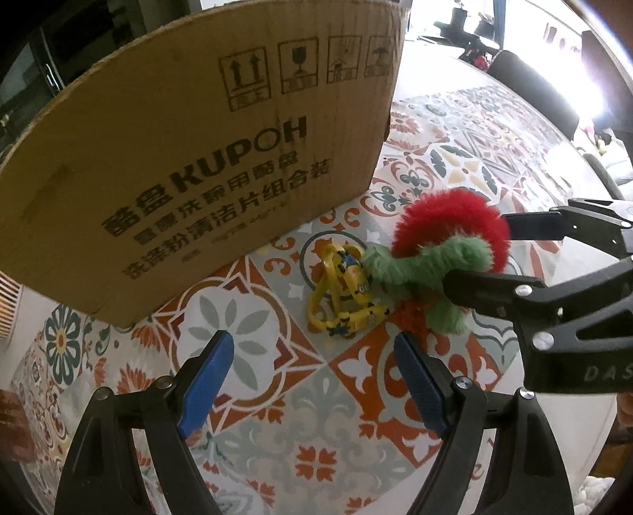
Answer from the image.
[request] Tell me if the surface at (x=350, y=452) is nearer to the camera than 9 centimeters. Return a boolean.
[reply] false
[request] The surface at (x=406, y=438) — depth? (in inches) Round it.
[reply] 5 inches
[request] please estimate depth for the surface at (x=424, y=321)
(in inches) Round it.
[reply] 6 inches
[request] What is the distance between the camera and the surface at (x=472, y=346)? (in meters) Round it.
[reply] 0.14 meters
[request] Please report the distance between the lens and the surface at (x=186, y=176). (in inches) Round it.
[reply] 3 inches
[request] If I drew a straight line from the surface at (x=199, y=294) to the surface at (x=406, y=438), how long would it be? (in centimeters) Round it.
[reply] 17 centimeters
